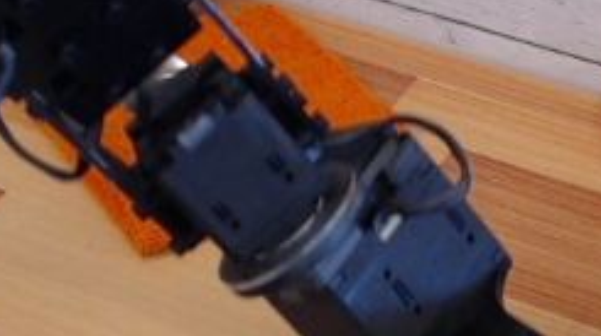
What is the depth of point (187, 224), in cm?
33.7
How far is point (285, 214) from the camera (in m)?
0.33
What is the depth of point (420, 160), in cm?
35.0
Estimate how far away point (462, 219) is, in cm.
35.7
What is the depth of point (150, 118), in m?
0.35
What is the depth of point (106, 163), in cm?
32.3
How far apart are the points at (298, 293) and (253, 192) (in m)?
0.03
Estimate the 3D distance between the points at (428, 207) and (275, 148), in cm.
4.3
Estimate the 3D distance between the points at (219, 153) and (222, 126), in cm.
0.6
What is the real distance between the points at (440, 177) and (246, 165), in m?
0.05
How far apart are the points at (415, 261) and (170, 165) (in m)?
0.06
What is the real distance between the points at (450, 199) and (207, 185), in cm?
6.1
